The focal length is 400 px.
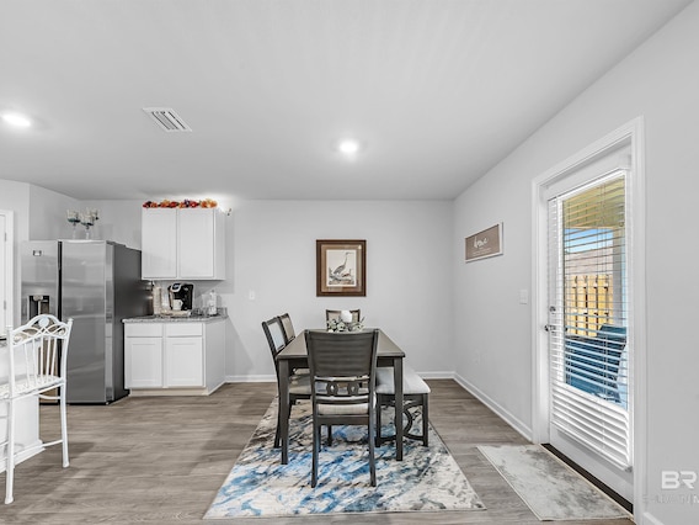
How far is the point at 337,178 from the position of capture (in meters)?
4.28

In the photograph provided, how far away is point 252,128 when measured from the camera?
2943 millimetres

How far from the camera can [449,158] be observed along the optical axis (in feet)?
12.0

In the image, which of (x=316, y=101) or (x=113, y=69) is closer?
(x=113, y=69)

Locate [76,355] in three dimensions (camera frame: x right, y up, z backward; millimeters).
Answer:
(-2945, -1004, -4316)

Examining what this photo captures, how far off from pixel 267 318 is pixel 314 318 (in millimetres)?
625

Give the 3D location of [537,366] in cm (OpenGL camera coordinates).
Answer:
(142, -79, -303)

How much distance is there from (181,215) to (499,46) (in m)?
4.17

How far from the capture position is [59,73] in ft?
7.07

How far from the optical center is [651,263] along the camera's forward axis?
192 cm

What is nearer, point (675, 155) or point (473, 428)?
point (675, 155)

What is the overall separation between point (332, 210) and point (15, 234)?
3.60 m

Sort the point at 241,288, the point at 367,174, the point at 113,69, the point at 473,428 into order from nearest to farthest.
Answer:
the point at 113,69, the point at 473,428, the point at 367,174, the point at 241,288

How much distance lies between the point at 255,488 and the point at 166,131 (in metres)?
2.54

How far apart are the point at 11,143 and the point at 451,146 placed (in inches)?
140

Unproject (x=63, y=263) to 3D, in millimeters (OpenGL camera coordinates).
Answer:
(-3086, -7, -4308)

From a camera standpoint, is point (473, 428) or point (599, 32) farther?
point (473, 428)

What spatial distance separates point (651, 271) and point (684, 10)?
1142mm

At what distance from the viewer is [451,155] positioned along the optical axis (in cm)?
358

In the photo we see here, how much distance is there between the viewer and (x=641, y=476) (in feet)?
6.47

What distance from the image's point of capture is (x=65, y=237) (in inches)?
203

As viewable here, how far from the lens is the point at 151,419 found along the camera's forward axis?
150 inches

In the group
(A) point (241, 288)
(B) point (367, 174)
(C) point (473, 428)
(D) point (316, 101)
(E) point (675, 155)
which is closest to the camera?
(E) point (675, 155)
